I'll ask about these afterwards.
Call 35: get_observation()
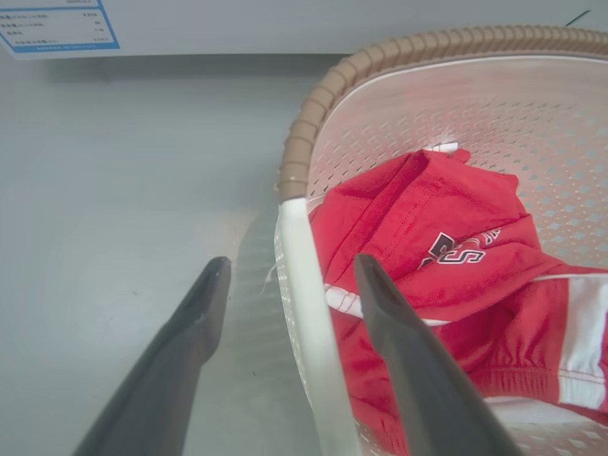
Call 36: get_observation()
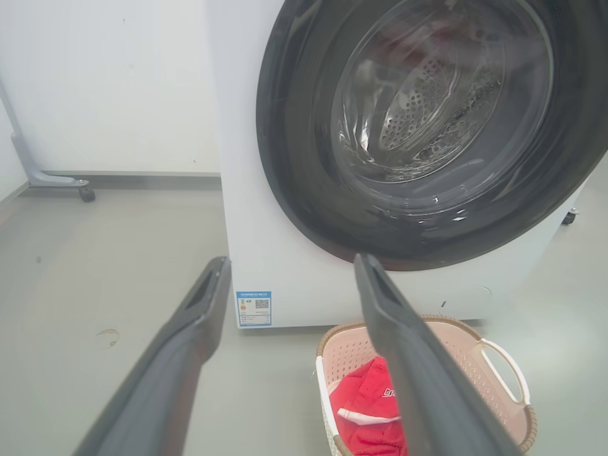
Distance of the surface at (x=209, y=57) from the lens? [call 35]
It's roughly 26.8 centimeters from the lens.

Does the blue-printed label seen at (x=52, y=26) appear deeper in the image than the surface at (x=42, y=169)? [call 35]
No

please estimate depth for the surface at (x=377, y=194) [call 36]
About 49.1 centimeters.

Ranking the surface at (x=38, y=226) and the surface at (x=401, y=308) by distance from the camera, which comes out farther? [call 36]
The surface at (x=38, y=226) is farther.

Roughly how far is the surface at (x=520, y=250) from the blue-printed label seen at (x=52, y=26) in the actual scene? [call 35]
~33.0 centimeters

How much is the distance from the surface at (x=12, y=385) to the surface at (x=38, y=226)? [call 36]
Somewhere around 61.0 centimeters.

